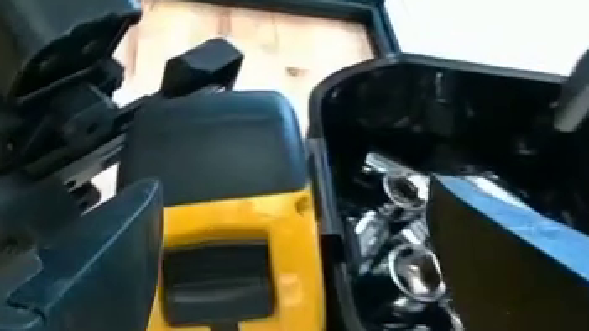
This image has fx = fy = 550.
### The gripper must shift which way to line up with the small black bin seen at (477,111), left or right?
For the small black bin seen at (477,111), it's right.

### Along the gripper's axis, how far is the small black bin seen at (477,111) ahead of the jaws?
Close to 95 millimetres.

